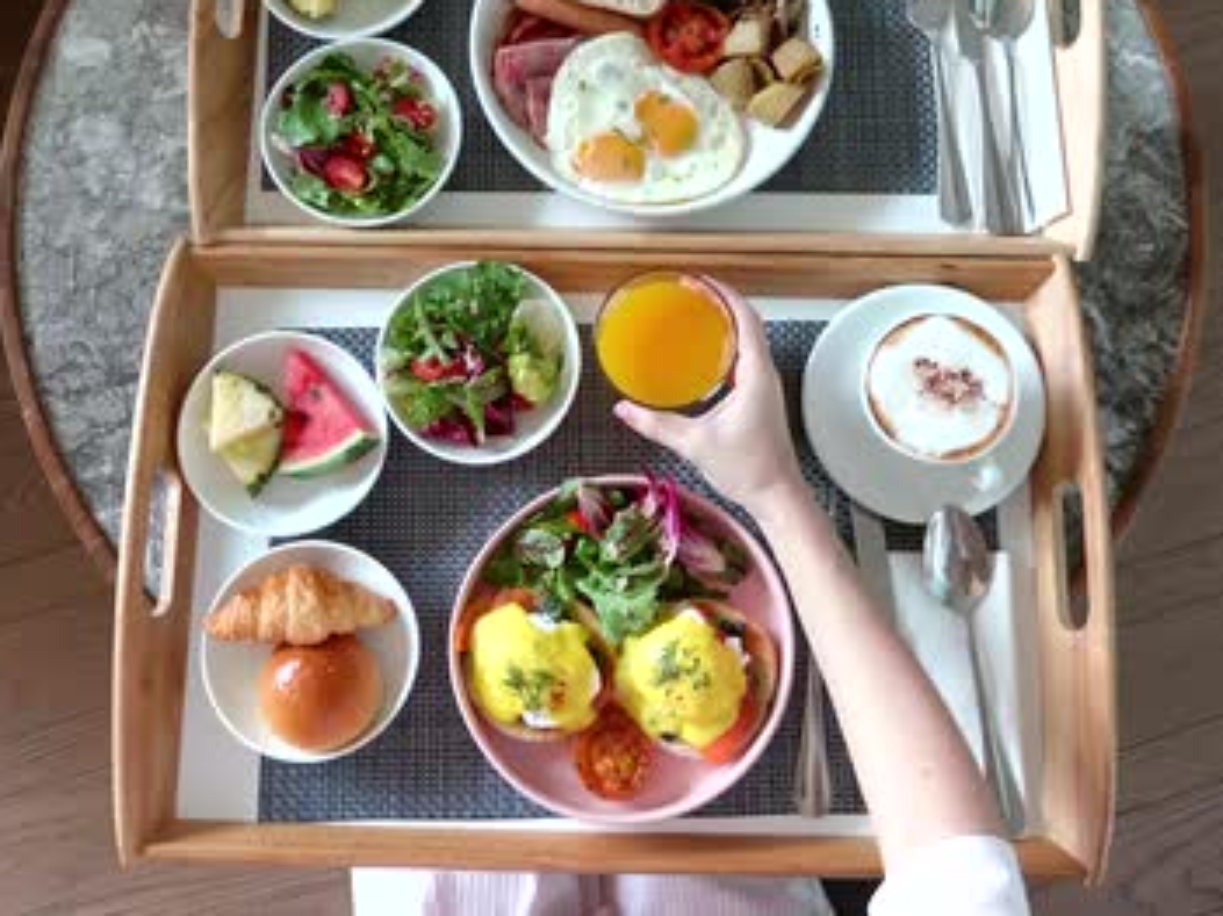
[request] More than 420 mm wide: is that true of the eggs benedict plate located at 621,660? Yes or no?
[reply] no
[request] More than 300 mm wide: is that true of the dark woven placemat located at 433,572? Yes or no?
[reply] yes
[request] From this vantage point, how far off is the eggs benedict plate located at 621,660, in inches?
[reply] around 45.4 in
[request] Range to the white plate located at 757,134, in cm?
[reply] around 129.5 cm
